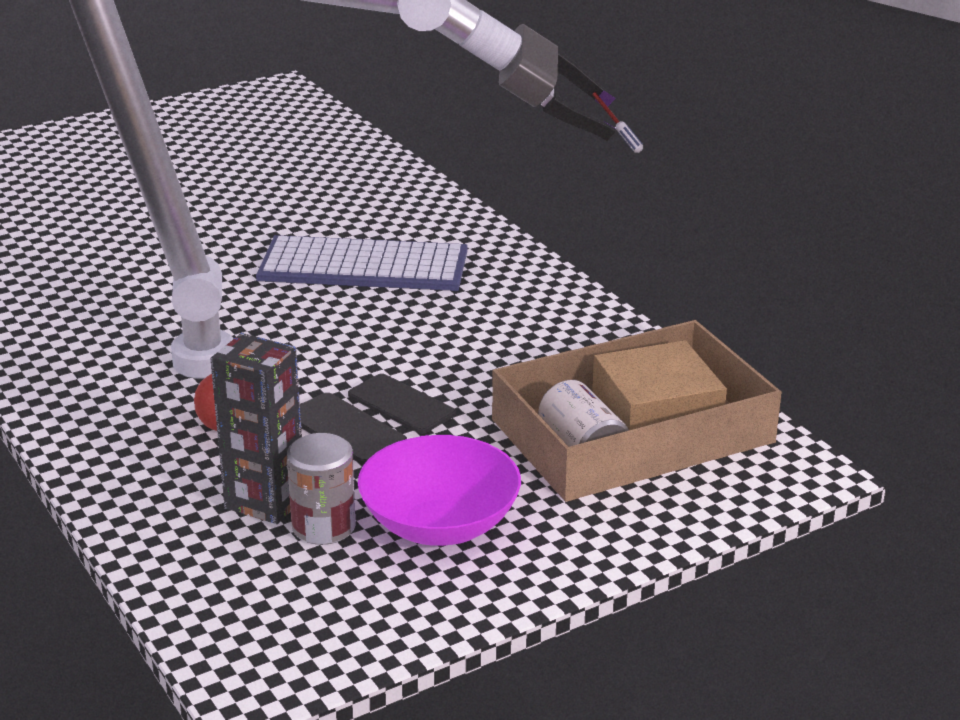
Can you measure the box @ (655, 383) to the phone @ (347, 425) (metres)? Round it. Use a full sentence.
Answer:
In the real scene, the box @ (655, 383) and the phone @ (347, 425) are separated by 0.4 metres, point to point.
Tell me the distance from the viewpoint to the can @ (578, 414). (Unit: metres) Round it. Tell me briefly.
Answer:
Measured from the camera, the can @ (578, 414) is 2.0 metres away.
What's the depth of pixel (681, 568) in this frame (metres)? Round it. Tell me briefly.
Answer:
Pixel (681, 568) has a depth from the camera of 1.8 metres.
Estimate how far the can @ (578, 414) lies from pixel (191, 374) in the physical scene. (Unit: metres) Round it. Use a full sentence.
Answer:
Measured in 3D, the distance from pixel (191, 374) to the can @ (578, 414) is 0.5 metres.
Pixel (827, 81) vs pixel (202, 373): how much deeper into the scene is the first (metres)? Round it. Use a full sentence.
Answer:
Compared with pixel (202, 373), pixel (827, 81) is farther from the lens by 2.7 metres.
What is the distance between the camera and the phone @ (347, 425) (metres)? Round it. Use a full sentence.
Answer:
The phone @ (347, 425) has a depth from the camera of 2.1 metres.
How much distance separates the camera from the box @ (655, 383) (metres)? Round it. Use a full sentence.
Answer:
The range from the camera to the box @ (655, 383) is 2.0 metres.
